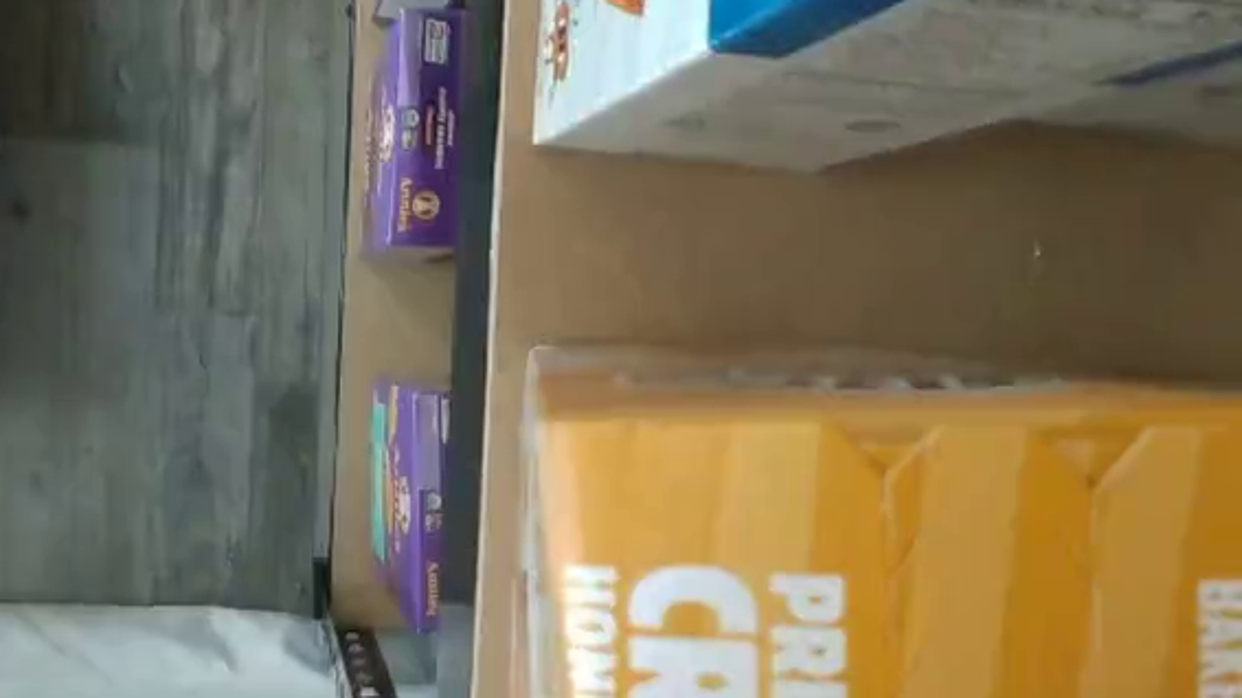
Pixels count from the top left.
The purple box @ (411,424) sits 794mm from the camera.
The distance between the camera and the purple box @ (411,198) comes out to 777mm.
